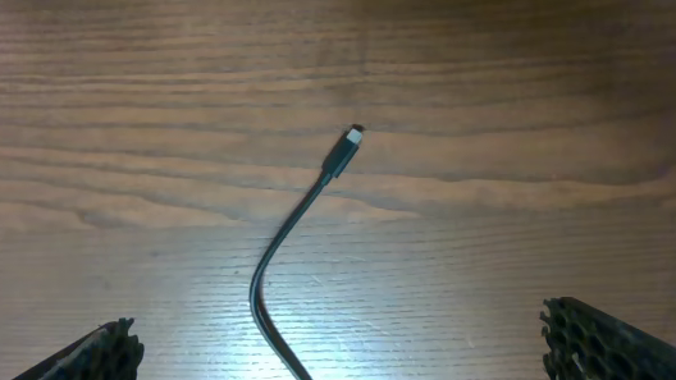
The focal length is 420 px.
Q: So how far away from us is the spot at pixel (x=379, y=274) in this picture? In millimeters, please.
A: 249 mm
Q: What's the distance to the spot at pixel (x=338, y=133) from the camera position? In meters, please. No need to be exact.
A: 0.24 m
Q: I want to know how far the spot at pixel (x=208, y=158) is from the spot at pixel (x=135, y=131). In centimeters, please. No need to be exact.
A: 5 cm
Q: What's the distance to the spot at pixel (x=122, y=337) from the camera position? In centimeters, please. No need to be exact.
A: 9 cm
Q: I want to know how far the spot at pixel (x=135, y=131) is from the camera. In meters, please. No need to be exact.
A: 0.25 m
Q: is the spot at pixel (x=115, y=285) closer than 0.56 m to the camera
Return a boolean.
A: True
